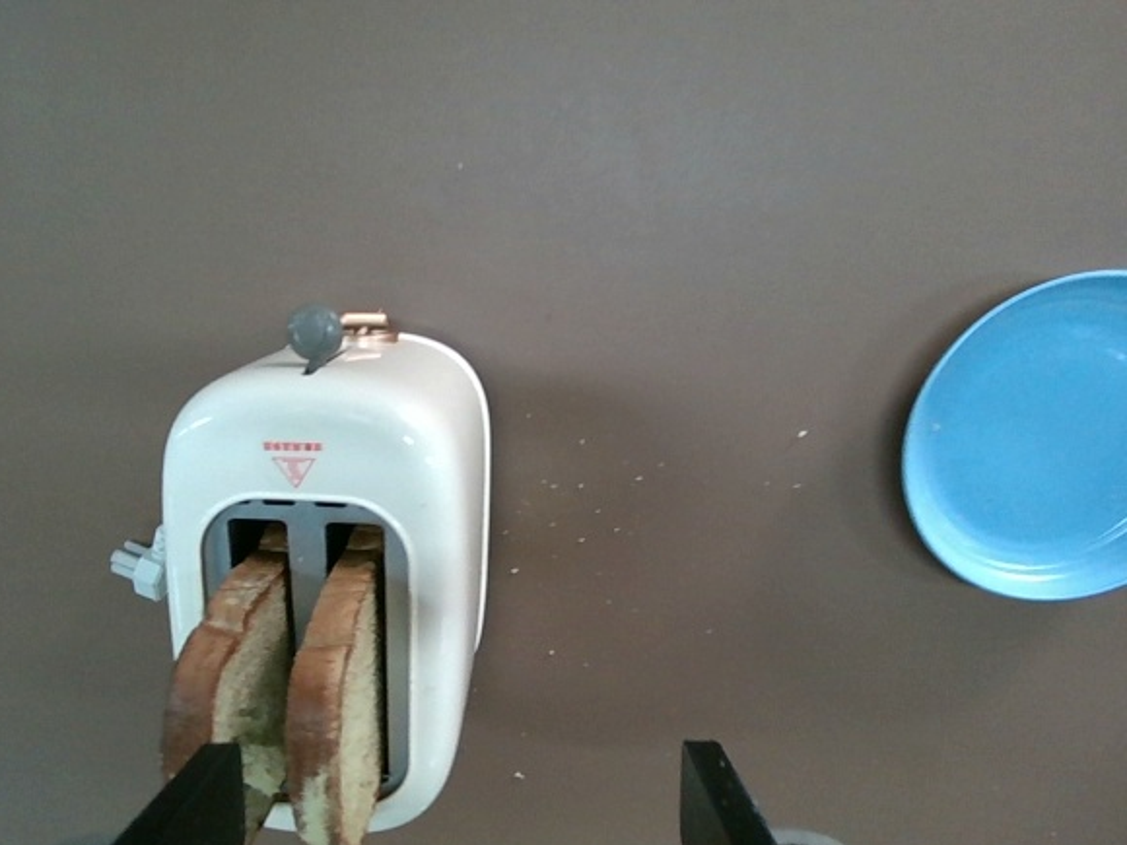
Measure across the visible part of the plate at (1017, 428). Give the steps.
Real span ≈ 18.3 cm
Edges: (1015, 298), (1015, 595)
Apparent span = 595 − 298 = 297 px
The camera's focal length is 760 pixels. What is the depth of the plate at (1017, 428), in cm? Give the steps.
Distance from the camera = focal length × real span ÷ apparent span = 760 × 18.3 ÷ 297 = 46.8 cm
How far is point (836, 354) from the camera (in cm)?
44.7
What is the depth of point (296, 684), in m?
0.263
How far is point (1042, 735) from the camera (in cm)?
51.8
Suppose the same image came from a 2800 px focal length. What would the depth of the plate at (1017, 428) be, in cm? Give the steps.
Distance from the camera = focal length × real span ÷ apparent span = 2800 × 18.3 ÷ 297 = 172.5 cm
